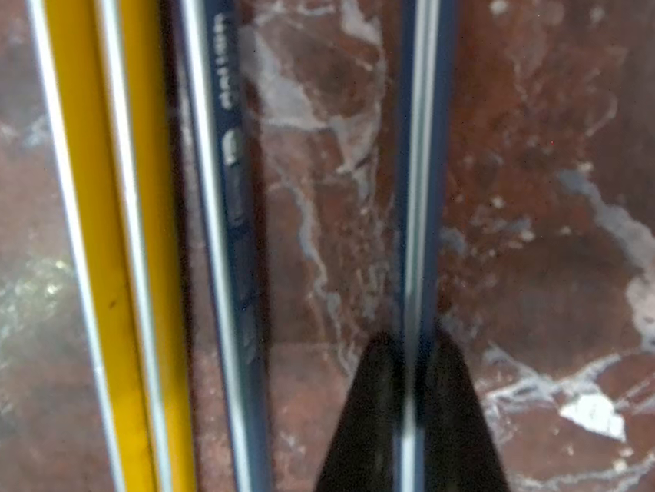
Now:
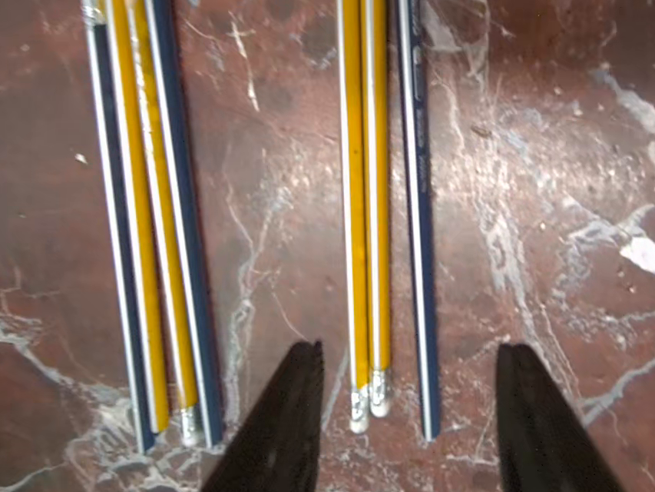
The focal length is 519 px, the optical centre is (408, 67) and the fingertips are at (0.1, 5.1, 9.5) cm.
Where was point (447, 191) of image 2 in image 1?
[296, 345]
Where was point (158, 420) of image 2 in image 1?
out of view
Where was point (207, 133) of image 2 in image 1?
out of view
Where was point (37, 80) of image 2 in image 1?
out of view
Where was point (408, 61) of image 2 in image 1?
[210, 154]
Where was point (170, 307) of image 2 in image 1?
out of view
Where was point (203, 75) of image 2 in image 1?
out of view
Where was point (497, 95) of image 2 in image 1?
[391, 205]
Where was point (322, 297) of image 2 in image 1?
[81, 480]
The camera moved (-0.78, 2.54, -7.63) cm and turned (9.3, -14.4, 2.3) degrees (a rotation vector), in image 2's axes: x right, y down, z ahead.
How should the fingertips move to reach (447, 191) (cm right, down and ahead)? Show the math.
In image 1: (296, 345)
Lens distortion: small
With the camera's turn undone = (296, 345) rotated by (-9.3, 14.4, -2.3) degrees = (437, 460)
Parallax in y = 460 - 191 = 269 px
Pixels from centre = 460 - 67 = 393 px
Depth = (focal length * move down - pixels from centre * move ahead) / parallax = (519 * 2.54 - 393 * (-7.63)) / 269 = (1318.26 - (-2998.59)) / 269 = 4316.85 / 269 = 16.0 cm
Right of the camera: about 1.2 cm
Down from the camera: about 3.6 cm
Offset = (right, down, depth) - fingertips = (1.2, 3.6, 16.0) - (0.1, 5.1, 9.5) = (1.1, -1.5, 6.5) cm
Is that point where the fingertips would close? no
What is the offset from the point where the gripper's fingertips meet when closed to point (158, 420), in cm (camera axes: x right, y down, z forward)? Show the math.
In image 1: out of view, so can't triangulate
Depth by eye: about 21.0 cm
Right of the camera: about -10.1 cm
Down from the camera: about 13.4 cm
Offset = (right, down, depth) - fingertips = (-10.1, 13.4, 21.0) - (0.1, 5.1, 9.5) = (-10.2, 8.3, 11.5) cm
Is that point where the fingertips would close? no
